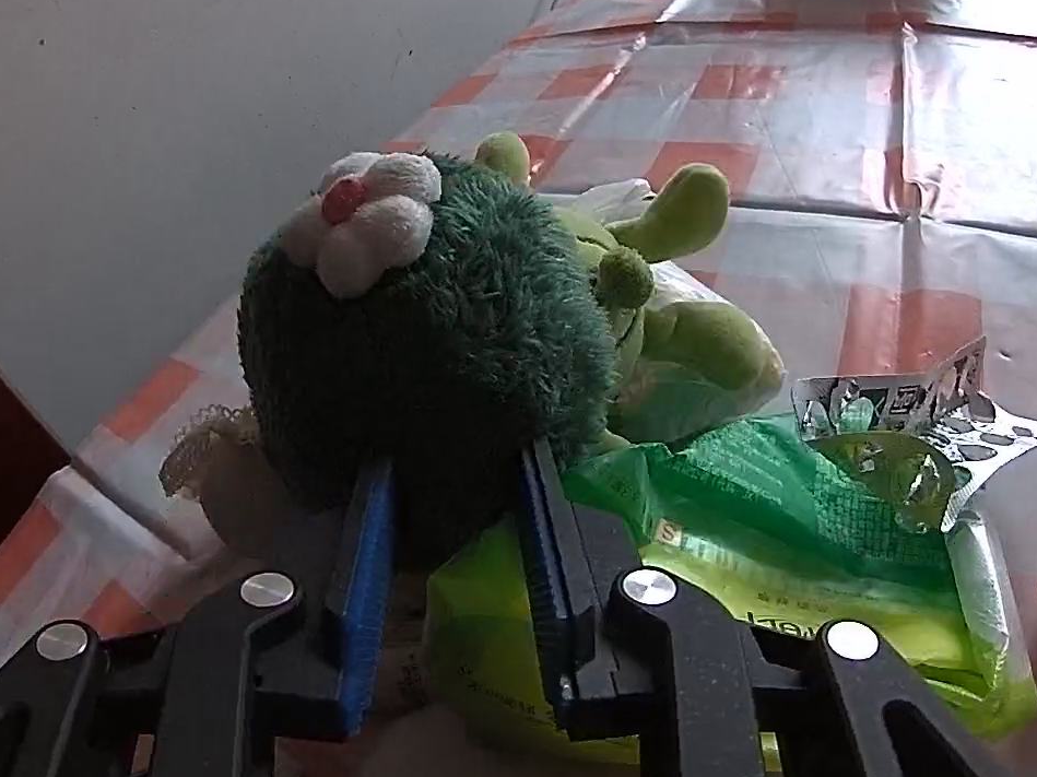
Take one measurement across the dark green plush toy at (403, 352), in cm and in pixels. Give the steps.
True size ≈ 7.7 cm
Edges: (267, 458), (566, 226)
Size in the image = √((566 − 267)² + (458 − 226)²) = 378 px
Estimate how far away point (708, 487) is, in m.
0.124
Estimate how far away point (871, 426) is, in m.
0.128
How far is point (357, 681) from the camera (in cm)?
7.0
